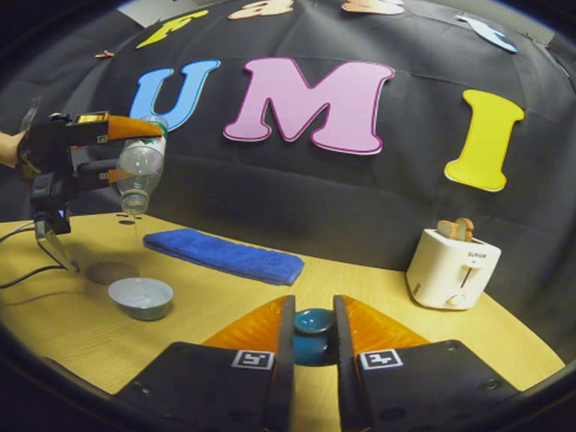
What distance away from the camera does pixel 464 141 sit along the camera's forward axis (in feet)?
1.295

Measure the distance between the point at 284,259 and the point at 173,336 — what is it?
1.024ft

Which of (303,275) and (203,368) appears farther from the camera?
(303,275)

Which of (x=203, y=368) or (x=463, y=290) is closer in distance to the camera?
(x=203, y=368)

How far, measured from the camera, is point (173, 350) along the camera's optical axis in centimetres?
6.8

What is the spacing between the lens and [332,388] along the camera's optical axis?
0.546ft

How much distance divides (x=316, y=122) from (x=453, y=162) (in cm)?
31.9

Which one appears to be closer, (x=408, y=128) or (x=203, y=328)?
(x=203, y=328)

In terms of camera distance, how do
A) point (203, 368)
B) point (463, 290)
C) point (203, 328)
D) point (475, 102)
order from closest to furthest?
point (203, 368)
point (203, 328)
point (463, 290)
point (475, 102)

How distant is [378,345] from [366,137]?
47.9 centimetres

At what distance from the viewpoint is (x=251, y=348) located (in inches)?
3.22

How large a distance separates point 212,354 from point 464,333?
0.369 meters

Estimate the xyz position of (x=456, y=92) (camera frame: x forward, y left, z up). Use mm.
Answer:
(386, -389, 335)

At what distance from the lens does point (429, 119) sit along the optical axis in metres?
0.416

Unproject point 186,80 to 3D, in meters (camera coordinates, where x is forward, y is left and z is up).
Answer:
(0.570, 0.321, 0.456)

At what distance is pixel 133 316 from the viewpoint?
0.227 m

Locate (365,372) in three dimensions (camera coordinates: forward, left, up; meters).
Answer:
(0.058, -0.023, -0.056)

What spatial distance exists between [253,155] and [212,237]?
0.251 m

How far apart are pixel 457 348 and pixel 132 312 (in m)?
0.305

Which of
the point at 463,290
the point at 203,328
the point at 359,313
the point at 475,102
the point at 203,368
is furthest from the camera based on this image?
the point at 475,102

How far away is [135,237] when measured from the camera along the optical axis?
517mm

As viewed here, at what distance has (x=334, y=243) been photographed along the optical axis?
54.4cm

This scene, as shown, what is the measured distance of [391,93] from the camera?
437mm
